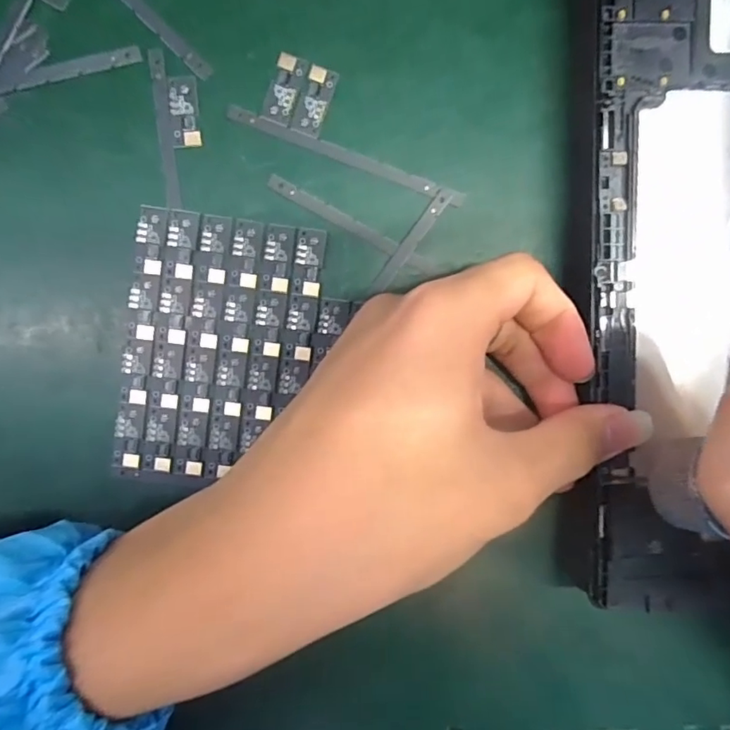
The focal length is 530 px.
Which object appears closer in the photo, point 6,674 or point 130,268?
point 6,674

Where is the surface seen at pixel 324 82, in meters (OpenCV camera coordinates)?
(-0.016, -0.108, 0.201)

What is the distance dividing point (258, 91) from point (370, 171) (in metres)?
0.052

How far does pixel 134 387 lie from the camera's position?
0.204m

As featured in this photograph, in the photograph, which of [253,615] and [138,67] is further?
[138,67]

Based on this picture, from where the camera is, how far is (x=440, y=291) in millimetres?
151

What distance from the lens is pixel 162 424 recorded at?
20.6 centimetres

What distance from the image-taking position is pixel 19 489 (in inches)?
8.24

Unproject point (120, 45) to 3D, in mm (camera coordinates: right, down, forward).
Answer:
(-93, -121, 199)

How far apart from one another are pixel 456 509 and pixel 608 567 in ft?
0.295

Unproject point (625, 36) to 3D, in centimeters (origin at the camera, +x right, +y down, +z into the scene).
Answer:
(8.9, -11.2, 17.9)

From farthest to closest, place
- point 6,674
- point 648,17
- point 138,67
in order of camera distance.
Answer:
point 138,67, point 648,17, point 6,674

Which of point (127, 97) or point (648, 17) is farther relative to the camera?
point (127, 97)

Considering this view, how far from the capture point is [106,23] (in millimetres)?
198

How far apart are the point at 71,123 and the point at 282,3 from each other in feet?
0.303

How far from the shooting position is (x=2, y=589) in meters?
0.143

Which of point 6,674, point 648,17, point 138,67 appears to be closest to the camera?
point 6,674

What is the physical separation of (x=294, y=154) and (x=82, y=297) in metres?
0.099

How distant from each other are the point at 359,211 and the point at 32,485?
0.555 ft

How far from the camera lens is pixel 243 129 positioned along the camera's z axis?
20.1 centimetres

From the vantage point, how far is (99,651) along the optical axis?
0.128 m

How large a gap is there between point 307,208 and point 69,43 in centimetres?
10.9

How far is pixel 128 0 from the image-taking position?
0.197 metres
